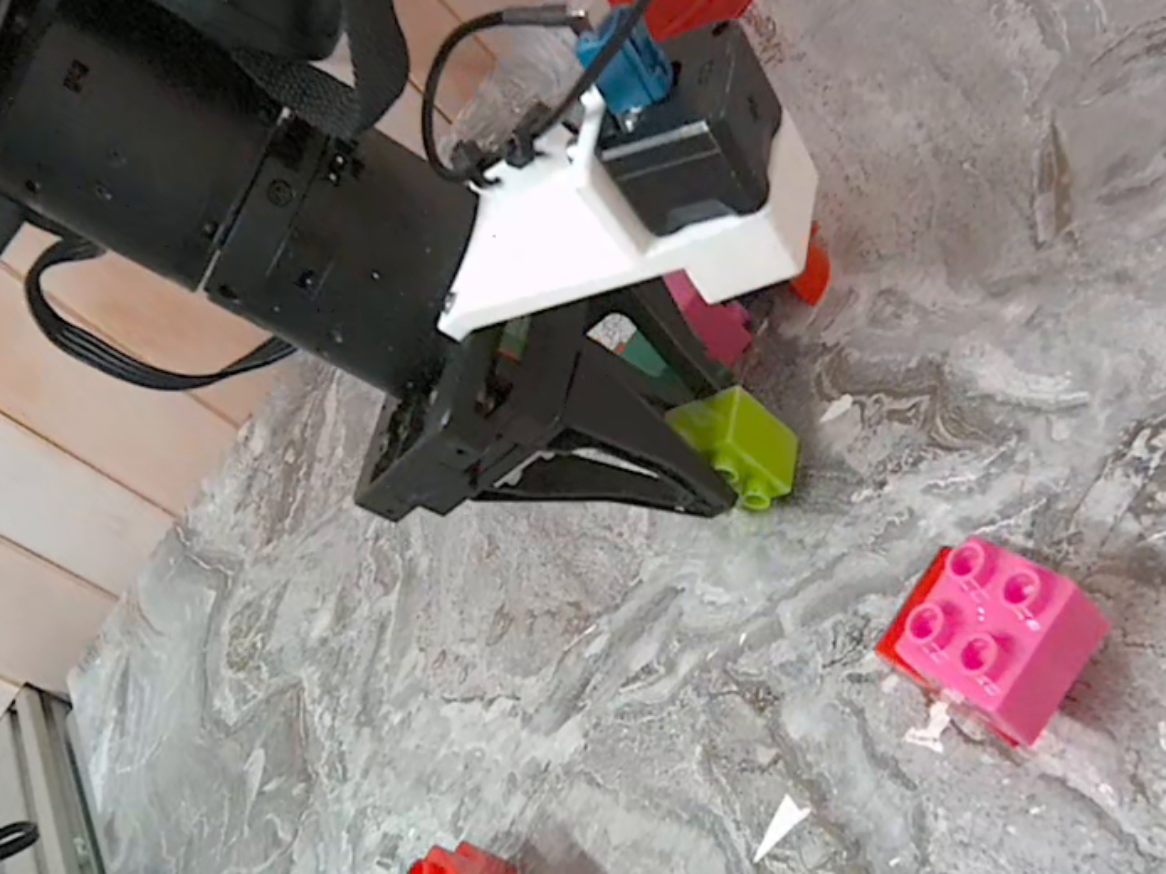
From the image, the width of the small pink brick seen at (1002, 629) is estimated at 3.9 centimeters.
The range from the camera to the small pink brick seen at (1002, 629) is 24.9 centimeters.
